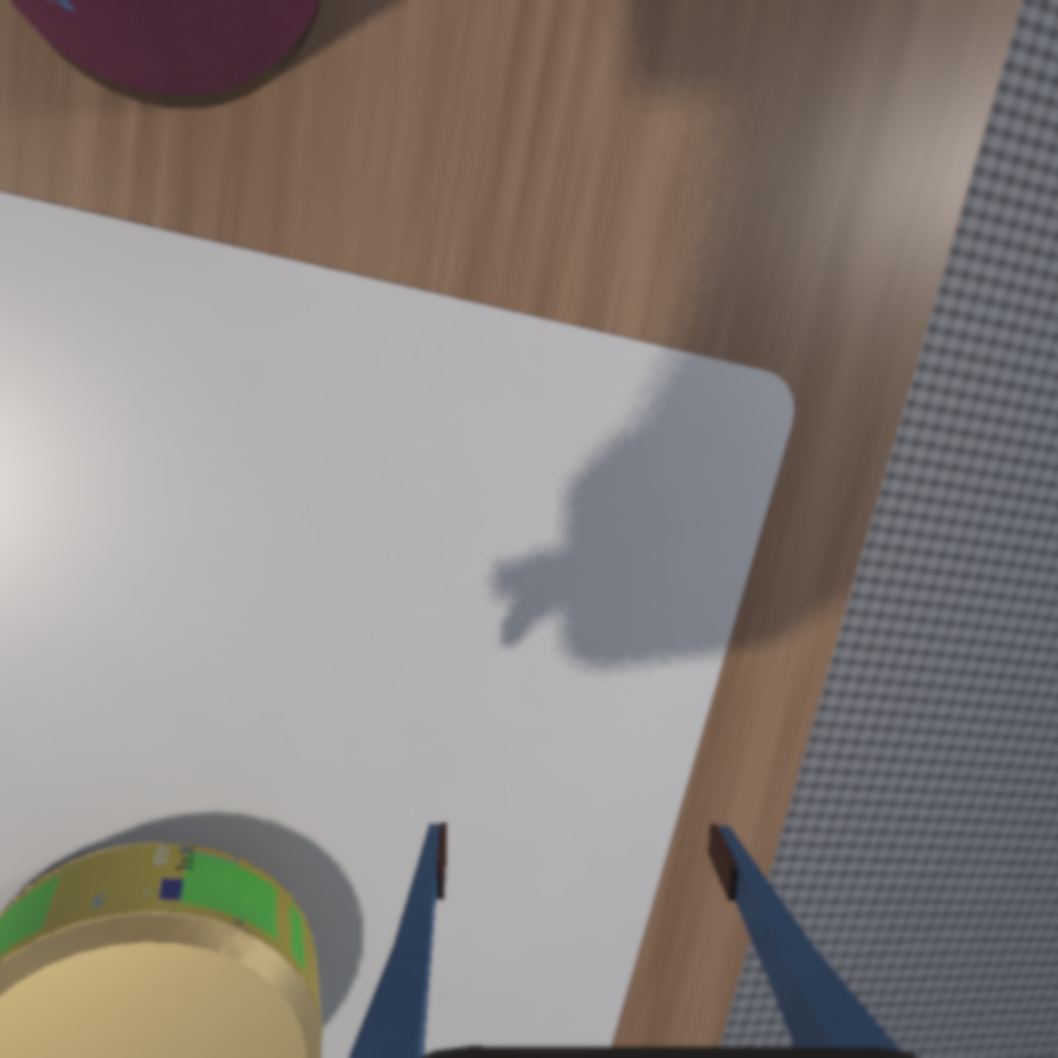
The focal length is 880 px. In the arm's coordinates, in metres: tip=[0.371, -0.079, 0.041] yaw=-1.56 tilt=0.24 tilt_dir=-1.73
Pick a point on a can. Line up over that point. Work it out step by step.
Can: at (142, 964)
Going straight down, the gripper lands at: (486, 675)
Gap right in the image ≈ -0.085 m
Gap up in the image ≈ -0.044 m
Image right, in the arm's axes = (cos(yaw), sin(yaw)) = (cos(-1.56), sin(-1.56)) = (0.011, -1.000)
Image up, in the arm's axes = (-sin(yaw), cos(yaw)) = (1.000, 0.011)
Move = gap right × image right + gap up × image up = -0.085 × (0.011, -1.000) + (-0.044) × (1.000, 0.011) = (-0.045, 0.085) m
New position = tip + move = (0.371, -0.079) + (-0.045, 0.085) = (0.326, 0.006) m
Distance to move = √((-0.045)² + 0.085²) = 0.096 m
Lined up already (within 0.02 m)? 0.096 ≥ 0.02, so no
